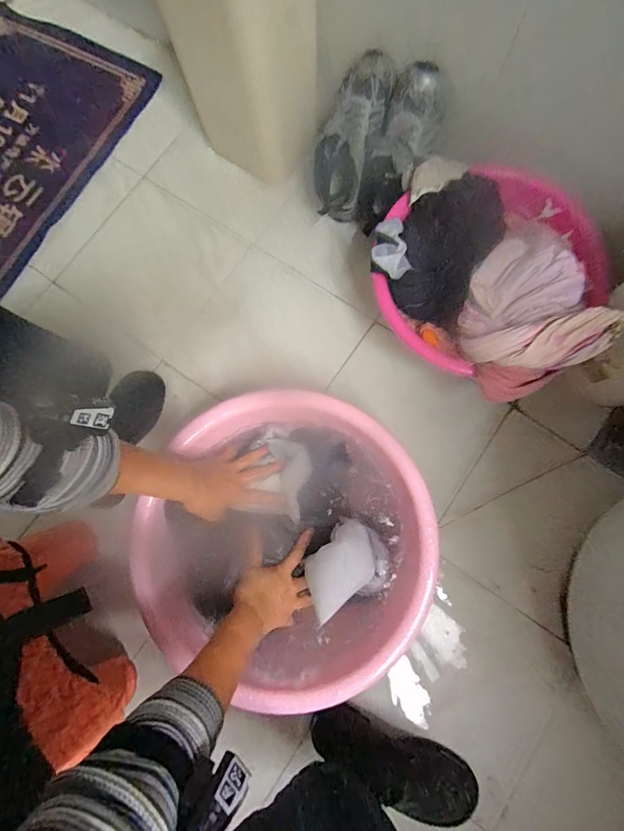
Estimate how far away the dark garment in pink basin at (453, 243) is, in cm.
61.0
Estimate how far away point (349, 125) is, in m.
0.616
